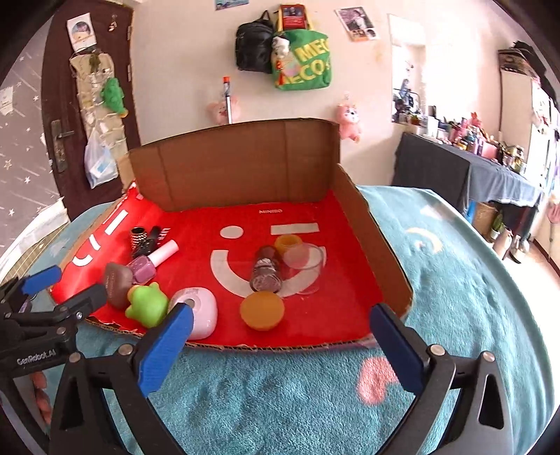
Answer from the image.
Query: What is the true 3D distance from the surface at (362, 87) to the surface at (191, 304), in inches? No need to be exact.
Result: 58in
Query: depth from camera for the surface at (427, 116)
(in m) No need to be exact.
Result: 0.99m
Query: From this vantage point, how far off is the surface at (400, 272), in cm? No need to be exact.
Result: 12cm
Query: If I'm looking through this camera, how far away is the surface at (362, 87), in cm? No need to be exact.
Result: 102cm
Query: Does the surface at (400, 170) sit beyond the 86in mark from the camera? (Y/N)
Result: N
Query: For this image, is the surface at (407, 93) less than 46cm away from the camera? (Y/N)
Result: N
